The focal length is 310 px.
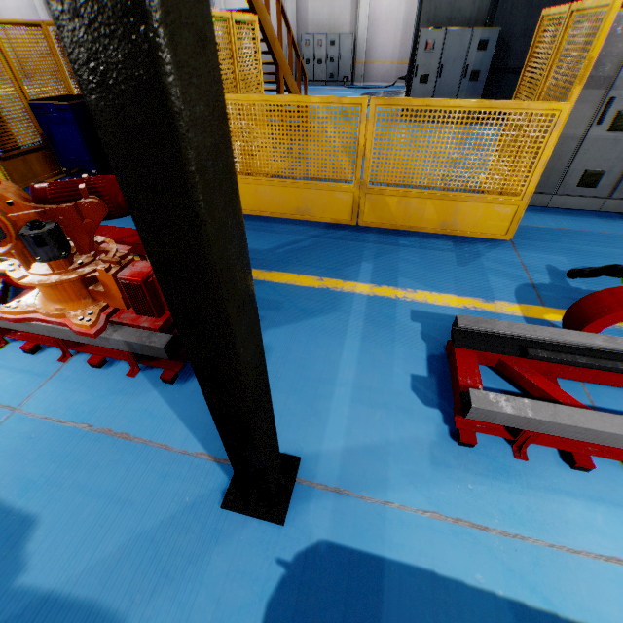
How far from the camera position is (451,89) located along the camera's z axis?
30.8 feet

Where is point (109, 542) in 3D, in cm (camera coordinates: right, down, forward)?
(-106, 121, 163)

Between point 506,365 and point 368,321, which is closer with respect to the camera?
point 506,365

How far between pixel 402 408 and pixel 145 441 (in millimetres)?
1753

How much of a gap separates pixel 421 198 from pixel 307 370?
112 inches

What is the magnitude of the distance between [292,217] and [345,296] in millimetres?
1944

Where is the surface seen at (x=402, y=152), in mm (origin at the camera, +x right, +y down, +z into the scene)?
(1088, -1902, 3723)

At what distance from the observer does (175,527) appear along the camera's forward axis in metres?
1.68

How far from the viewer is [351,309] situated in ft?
9.97

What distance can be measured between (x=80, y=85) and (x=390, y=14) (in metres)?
21.9

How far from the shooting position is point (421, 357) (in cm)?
257

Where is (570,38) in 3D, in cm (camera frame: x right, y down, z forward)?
(304, -320, 365)

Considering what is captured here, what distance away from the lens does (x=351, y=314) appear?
2.97 m

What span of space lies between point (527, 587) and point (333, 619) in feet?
3.08

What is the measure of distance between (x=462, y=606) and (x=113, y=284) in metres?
2.73

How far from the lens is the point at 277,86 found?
7258mm

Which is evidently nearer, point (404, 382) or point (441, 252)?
point (404, 382)

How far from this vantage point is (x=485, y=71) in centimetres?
895

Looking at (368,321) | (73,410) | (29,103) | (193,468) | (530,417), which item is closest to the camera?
(530,417)

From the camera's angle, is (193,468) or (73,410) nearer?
(193,468)

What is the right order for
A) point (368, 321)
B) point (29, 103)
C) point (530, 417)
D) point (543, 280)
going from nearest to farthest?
point (530, 417) < point (368, 321) < point (543, 280) < point (29, 103)

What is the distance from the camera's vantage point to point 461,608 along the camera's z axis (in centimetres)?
144

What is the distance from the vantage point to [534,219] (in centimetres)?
452
